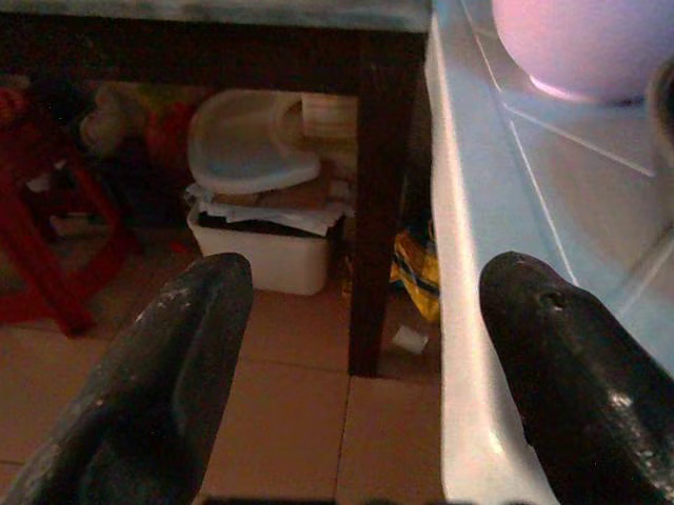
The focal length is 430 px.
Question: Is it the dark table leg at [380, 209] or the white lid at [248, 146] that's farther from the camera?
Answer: the white lid

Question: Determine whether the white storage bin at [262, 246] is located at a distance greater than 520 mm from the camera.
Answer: yep

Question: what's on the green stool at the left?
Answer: the stool is red, not green

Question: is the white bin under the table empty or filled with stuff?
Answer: filled with stuff

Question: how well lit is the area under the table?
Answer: pretty dim and shadowy

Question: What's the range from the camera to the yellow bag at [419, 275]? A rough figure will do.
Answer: 830 mm

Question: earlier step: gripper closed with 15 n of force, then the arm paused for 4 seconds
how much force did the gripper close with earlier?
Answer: 15 n

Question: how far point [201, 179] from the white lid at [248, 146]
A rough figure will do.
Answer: 132 mm

